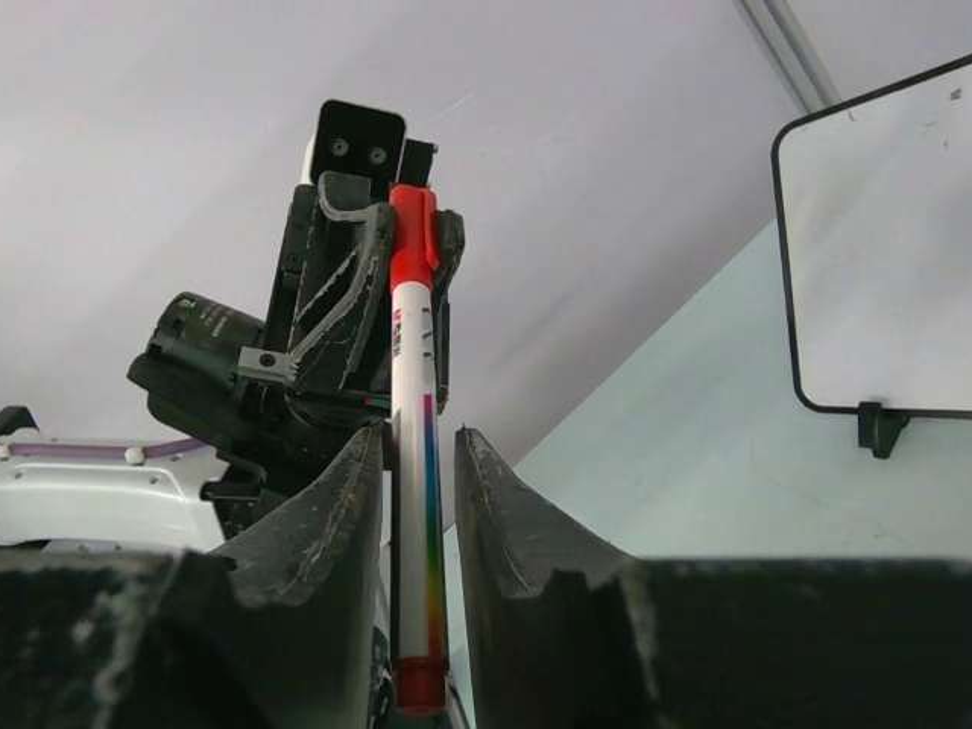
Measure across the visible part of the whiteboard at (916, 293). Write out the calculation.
Physical size ≈ 20.8 cm
Opposite edges: (916, 78), (916, 412)
Size in the image = 412 - 78 = 334 px
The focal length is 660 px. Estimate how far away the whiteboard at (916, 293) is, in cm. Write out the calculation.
Depth = focal length · physical size / size in the image = 660 · 20.8 / 334 = 41.1 cm
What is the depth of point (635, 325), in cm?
81.2
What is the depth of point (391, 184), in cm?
31.7
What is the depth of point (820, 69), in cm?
73.9
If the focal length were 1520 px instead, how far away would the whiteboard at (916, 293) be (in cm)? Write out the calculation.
Depth = focal length · physical size / size in the image = 1520 · 20.8 / 334 = 94.7 cm
